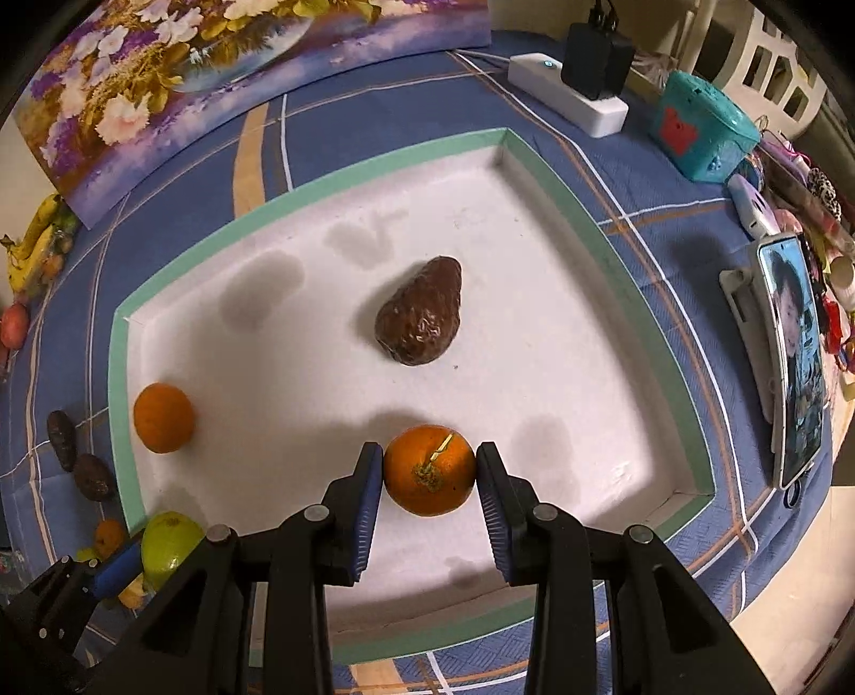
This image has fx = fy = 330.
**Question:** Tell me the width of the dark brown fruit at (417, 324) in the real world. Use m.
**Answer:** 0.030m wide.

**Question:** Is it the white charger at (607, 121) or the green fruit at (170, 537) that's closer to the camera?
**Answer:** It looks like the green fruit is nearer.

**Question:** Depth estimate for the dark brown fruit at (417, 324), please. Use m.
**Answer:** Estimated at 0.127m.

